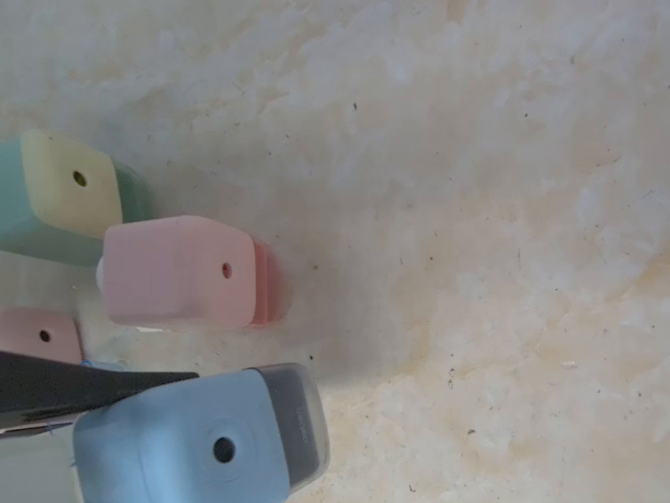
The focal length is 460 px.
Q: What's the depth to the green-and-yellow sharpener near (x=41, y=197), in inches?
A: 12.5
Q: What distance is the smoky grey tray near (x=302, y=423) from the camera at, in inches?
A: 7.8
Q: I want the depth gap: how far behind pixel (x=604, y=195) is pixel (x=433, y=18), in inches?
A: 2.7
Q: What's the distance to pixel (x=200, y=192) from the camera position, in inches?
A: 14.7
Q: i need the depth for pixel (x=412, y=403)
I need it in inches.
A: 11.0
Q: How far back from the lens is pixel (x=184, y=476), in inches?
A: 6.3
